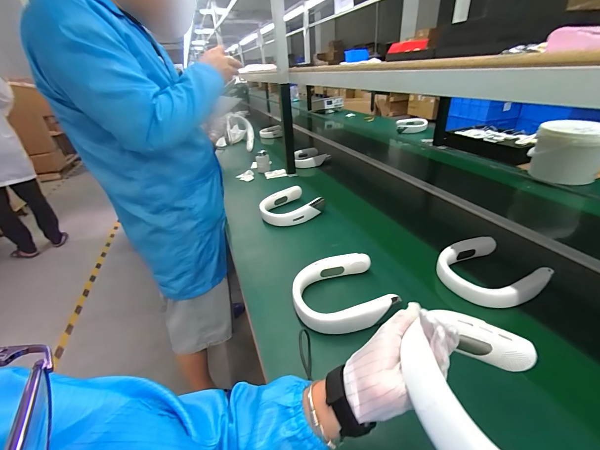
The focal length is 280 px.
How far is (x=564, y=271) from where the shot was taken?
1291 mm

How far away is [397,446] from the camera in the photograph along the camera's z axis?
39.5 centimetres

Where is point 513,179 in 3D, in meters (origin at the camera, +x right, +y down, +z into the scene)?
(0.947, -0.203, 1.244)

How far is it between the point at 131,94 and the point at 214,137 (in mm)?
1024

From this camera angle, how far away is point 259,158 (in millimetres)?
1396

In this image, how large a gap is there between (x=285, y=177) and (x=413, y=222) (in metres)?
0.691

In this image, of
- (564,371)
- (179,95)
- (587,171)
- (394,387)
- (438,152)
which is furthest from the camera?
(438,152)

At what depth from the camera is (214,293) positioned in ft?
3.208

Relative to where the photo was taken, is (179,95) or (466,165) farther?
(466,165)

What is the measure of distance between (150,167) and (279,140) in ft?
5.351

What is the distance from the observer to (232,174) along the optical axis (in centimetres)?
144.9

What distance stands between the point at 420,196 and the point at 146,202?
3.828 feet

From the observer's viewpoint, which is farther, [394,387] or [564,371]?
[564,371]

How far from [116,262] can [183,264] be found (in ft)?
5.784

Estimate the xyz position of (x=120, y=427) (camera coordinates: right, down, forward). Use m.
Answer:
(-0.134, 0.151, 0.209)

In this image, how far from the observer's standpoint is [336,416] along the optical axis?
0.973 feet

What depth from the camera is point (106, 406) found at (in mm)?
208

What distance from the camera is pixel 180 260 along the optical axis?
83.1 centimetres

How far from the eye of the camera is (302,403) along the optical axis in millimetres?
318

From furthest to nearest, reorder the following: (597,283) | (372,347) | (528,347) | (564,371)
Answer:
(597,283) → (564,371) → (528,347) → (372,347)

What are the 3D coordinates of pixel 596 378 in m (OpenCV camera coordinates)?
(0.476, 0.247, 0.450)

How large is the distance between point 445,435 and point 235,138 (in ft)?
7.094

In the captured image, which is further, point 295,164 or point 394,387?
point 295,164
